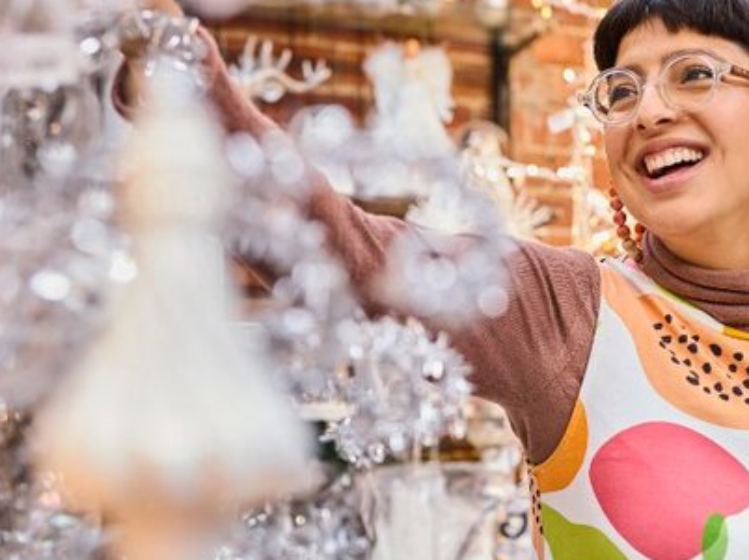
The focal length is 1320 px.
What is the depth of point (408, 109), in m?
2.727
